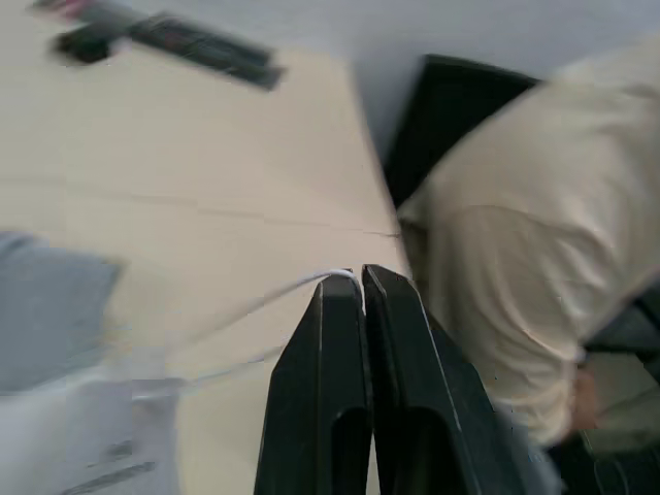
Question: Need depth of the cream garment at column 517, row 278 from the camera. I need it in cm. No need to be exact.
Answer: About 42 centimeters from the camera.

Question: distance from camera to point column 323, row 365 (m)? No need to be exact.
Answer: It's 0.06 meters away.

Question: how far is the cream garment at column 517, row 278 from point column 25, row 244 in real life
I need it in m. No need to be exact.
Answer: Around 0.42 meters.

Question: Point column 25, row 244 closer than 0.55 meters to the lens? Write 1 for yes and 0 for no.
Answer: 1

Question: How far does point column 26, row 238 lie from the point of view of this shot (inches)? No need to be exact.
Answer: Approximately 10 inches.

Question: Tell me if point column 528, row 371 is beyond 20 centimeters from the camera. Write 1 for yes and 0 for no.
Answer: 1

